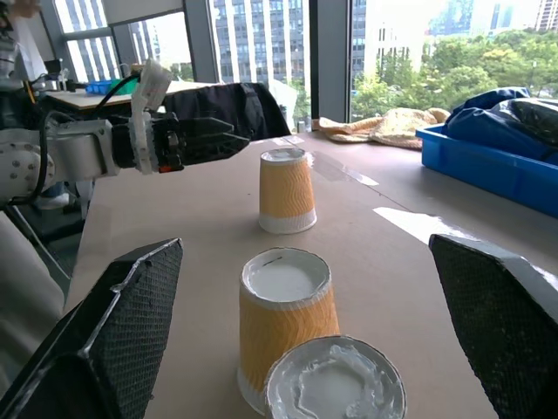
(1) What's the distance from my viewpoint to the spot at pixel (541, 160) (inches)? No need to be exact. Format: JSON
Solution: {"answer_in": 16}
(2) Quick sanity check: the spot at pixel (248, 388) more than 5 in out from the camera? Format: JSON
Solution: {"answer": true}
(3) For the spot at pixel (467, 307) and the spot at pixel (287, 146), which is farther from the camera? Format: JSON
Solution: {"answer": "spot at pixel (287, 146)"}
(4) Less than 5.1 in between the lens and the spot at pixel (197, 336)? Format: JSON
Solution: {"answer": false}
(5) Any idea how far the spot at pixel (197, 336) is from the spot at pixel (287, 146) (inches)? No need to be exact. Format: JSON
Solution: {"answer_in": 21}
(6) Determine whether the spot at pixel (329, 368) is positioned at a distance of less than 3 in from the camera. Format: JSON
Solution: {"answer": false}
